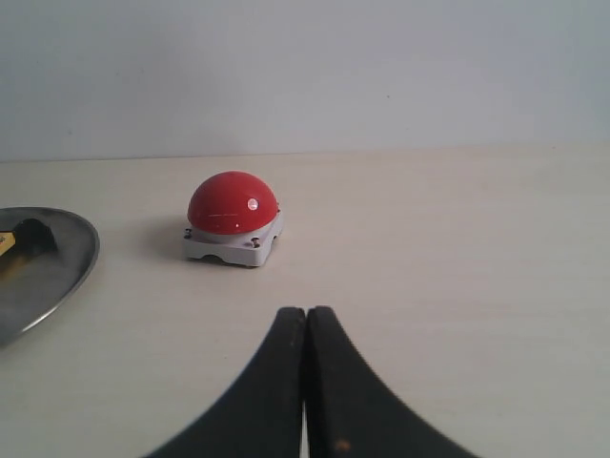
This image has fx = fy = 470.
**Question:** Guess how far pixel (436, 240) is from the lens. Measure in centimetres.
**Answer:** 48.1 centimeters

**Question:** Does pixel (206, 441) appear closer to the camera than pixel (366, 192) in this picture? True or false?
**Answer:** true

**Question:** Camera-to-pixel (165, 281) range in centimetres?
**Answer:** 44.6 centimeters

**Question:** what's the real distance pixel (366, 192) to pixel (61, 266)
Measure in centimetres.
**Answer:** 34.5 centimeters

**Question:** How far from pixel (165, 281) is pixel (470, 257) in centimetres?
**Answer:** 29.3 centimeters

